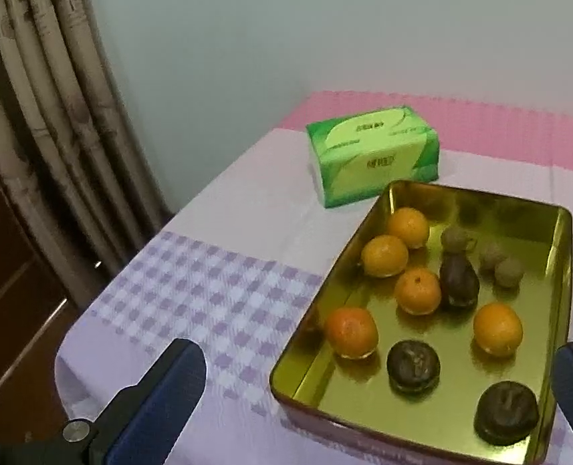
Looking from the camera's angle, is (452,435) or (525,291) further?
(525,291)

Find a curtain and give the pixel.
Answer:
[7,37]

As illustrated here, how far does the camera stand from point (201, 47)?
0.798 metres

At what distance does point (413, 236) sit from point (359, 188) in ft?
0.330

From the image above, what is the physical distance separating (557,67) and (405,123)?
268 millimetres

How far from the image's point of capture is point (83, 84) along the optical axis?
995 mm

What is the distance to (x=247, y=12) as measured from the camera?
682mm

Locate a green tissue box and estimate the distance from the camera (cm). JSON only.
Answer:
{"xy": [373, 152], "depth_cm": 41.2}

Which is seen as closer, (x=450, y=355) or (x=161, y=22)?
(x=450, y=355)

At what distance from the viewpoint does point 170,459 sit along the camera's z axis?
28.0cm

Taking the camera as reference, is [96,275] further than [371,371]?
Yes

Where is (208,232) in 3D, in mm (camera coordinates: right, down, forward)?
(-89, 0, 467)

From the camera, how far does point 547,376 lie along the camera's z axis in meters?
0.241

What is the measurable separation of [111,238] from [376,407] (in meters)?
1.083

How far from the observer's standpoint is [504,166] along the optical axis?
1.428 feet

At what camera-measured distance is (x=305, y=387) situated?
0.295 m

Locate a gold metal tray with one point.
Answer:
(559, 278)

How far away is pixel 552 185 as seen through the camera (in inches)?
15.29

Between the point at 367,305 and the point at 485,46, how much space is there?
1.389 feet

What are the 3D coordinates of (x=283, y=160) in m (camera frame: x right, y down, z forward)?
(-0.006, -0.096, 0.550)
